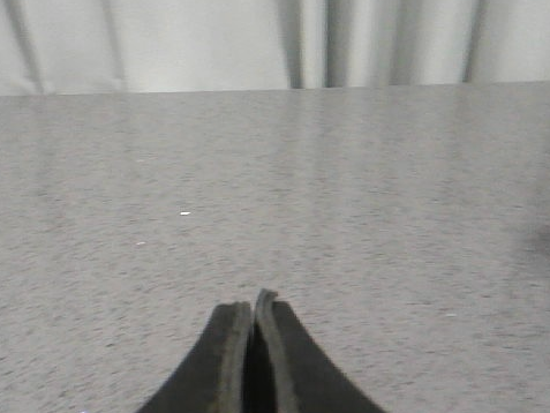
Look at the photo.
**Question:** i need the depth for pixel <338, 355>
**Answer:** 0.310 meters.

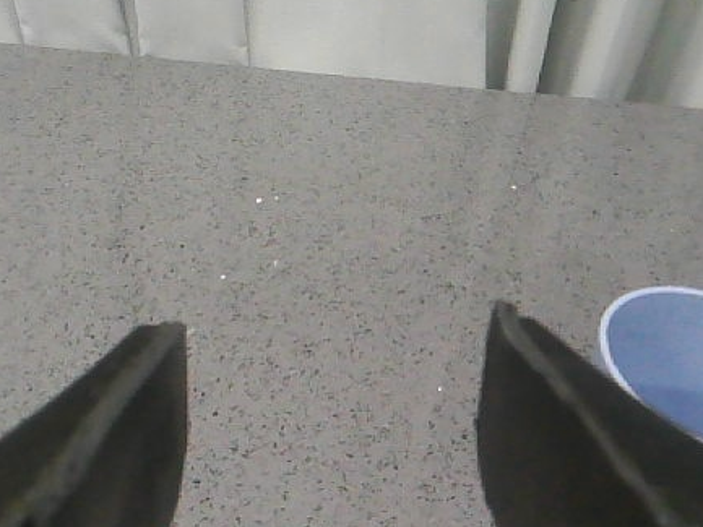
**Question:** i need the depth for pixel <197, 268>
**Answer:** 0.452 meters.

